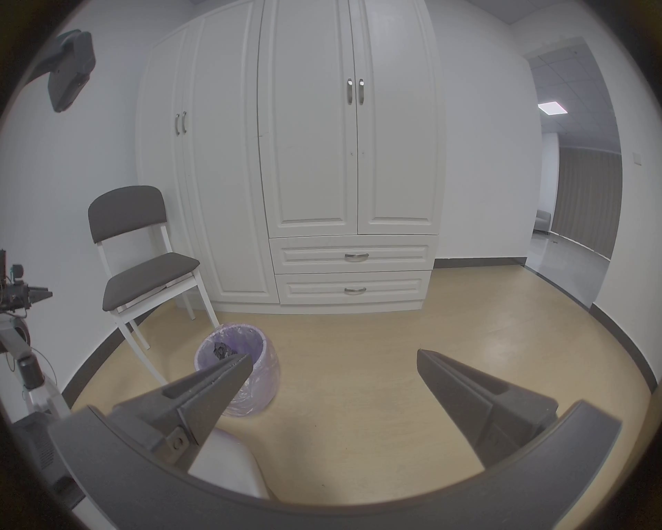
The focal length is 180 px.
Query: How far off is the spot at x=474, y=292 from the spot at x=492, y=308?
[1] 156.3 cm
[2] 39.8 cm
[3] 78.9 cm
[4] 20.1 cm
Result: 4
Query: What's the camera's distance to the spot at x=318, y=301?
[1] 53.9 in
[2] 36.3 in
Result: 2
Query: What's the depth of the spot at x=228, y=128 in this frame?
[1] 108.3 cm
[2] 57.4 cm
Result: 2
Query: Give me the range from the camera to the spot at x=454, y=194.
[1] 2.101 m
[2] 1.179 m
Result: 2
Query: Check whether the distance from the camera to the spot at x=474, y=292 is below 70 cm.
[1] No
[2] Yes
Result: 1
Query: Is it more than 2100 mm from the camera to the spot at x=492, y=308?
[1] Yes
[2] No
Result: 2
